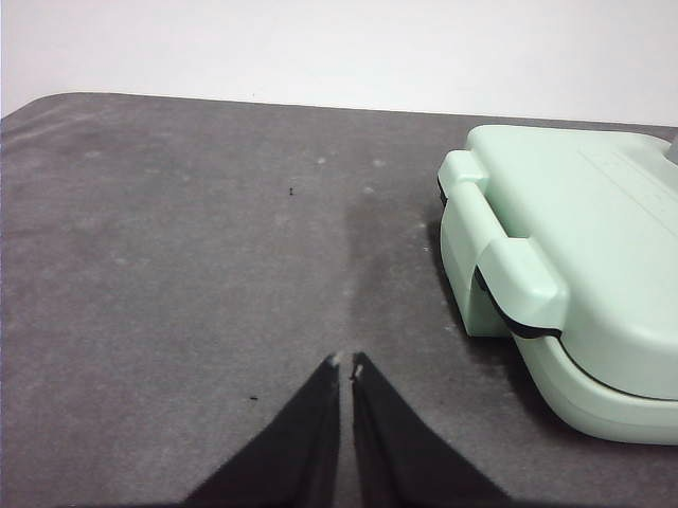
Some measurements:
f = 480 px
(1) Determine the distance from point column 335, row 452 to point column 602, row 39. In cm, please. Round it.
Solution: Roughly 74 cm.
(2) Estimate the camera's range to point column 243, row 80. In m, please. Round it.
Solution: Roughly 0.67 m.
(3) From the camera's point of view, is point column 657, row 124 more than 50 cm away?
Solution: Yes.
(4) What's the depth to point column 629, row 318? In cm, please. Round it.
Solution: Roughly 20 cm.
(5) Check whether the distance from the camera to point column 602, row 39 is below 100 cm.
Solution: Yes.
